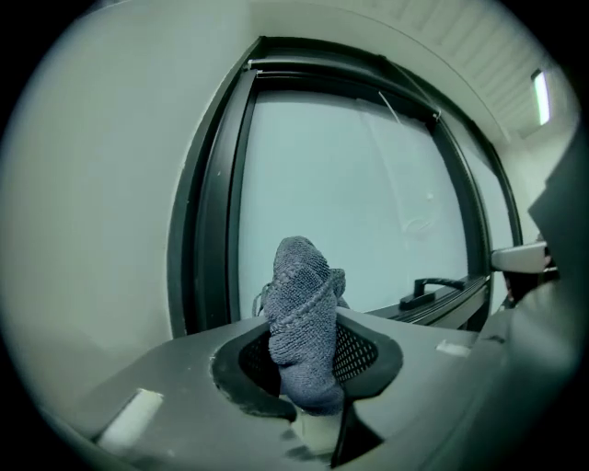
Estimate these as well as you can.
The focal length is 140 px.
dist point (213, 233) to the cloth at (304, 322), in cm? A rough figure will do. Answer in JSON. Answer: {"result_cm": 19}
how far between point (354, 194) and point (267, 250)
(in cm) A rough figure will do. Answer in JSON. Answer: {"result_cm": 24}
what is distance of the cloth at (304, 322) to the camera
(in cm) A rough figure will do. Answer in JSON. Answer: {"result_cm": 6}
